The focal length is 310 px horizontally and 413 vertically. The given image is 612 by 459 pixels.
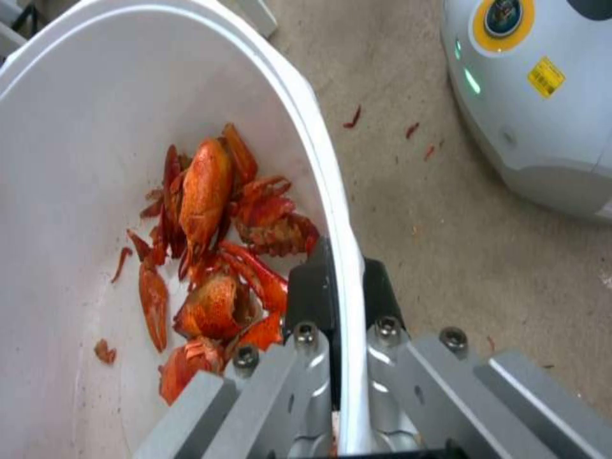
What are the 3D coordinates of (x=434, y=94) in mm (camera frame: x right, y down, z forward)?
(327, -261, 793)

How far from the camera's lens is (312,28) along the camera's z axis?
3.330 feet

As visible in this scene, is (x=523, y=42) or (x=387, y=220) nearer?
(x=523, y=42)

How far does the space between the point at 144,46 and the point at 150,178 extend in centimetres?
7.0

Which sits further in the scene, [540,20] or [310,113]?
[540,20]

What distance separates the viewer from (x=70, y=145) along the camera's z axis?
17.7 cm

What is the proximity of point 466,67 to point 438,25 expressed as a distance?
310 millimetres

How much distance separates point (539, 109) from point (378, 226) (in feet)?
1.300

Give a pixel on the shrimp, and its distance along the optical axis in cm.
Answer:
(210, 254), 18.4 cm

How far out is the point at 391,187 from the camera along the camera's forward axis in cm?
81.3

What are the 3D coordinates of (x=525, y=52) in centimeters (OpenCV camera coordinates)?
(34.0, -20.8, 48.2)

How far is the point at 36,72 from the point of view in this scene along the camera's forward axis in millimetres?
150

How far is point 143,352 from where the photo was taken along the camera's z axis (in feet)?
0.658

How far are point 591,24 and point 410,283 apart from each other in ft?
1.534

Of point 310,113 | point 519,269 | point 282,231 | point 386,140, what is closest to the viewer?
point 310,113

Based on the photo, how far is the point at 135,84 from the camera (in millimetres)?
169

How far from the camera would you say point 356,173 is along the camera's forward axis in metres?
0.867

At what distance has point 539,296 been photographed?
2.093 feet
